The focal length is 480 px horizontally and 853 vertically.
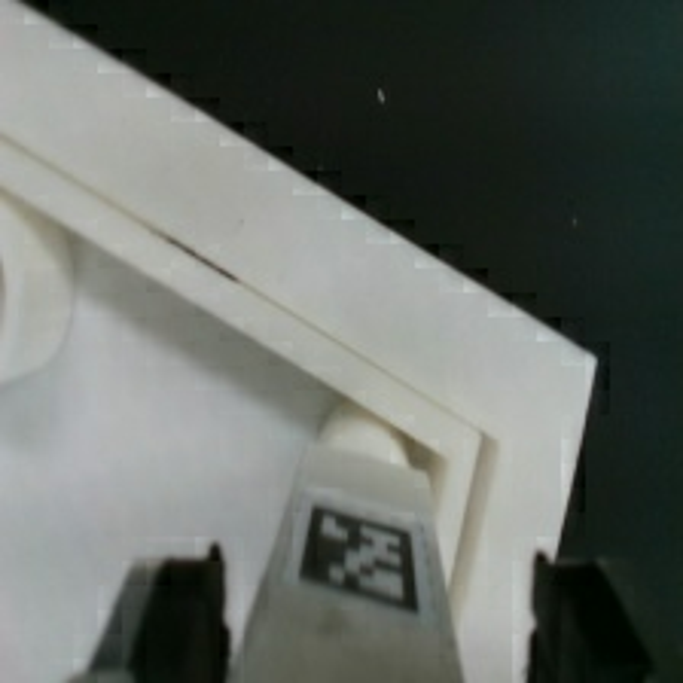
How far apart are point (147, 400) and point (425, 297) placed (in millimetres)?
89

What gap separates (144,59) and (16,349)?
60mm

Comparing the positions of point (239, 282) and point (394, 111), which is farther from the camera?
point (394, 111)

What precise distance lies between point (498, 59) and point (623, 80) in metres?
0.04

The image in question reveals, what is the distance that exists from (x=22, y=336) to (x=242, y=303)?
6.1 centimetres

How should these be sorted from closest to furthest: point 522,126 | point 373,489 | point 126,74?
point 373,489, point 126,74, point 522,126

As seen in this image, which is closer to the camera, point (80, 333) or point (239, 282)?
point (239, 282)

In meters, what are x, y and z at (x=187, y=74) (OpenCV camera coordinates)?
(-0.049, -0.045, 0.149)

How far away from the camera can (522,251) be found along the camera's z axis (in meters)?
0.15

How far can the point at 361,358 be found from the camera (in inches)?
4.86

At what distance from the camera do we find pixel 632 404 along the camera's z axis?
15.1 cm

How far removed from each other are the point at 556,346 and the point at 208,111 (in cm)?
10.7

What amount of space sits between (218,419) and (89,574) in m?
0.05

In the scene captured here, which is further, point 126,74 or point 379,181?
point 379,181

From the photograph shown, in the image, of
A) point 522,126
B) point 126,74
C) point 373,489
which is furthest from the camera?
point 522,126

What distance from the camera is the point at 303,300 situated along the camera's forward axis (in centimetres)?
12.3

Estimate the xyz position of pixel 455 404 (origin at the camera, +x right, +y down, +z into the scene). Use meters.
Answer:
(0.028, 0.010, 0.124)

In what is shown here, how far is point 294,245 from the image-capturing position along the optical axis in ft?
0.40

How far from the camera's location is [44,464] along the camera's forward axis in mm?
154

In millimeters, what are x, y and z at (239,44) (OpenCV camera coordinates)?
(-33, -50, 148)

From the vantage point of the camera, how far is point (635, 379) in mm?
151

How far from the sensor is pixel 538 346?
0.12 meters

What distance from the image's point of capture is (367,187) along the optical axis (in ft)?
0.49
